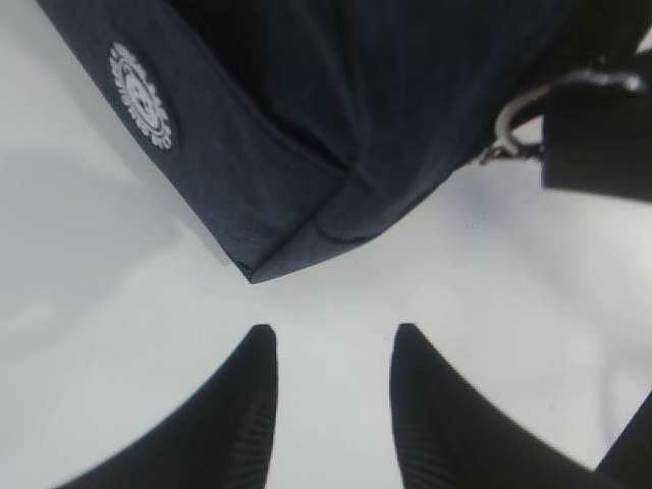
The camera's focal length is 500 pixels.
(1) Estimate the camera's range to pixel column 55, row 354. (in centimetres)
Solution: 20.4 centimetres.
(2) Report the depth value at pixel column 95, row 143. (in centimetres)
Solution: 21.4 centimetres.
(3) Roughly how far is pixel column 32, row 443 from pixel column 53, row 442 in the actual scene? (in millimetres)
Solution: 8 millimetres.
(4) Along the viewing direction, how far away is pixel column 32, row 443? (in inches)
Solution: 7.8 inches.
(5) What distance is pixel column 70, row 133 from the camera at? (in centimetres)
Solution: 21.2 centimetres.
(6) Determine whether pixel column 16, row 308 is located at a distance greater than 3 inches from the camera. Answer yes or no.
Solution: Yes.
